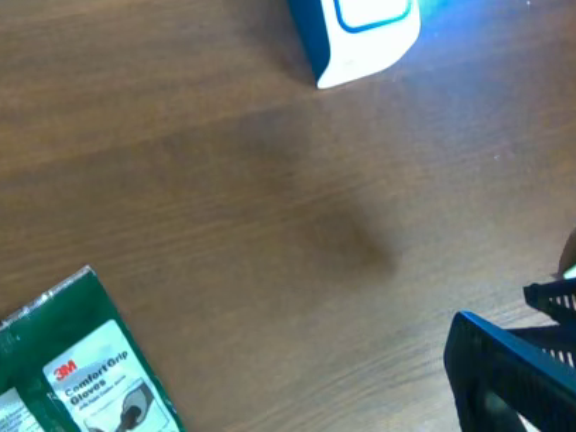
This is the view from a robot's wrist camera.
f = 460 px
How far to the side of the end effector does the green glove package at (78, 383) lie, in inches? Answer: Looks like 4.1 inches to the left.
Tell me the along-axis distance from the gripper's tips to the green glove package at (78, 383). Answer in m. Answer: The green glove package at (78, 383): 0.160 meters.
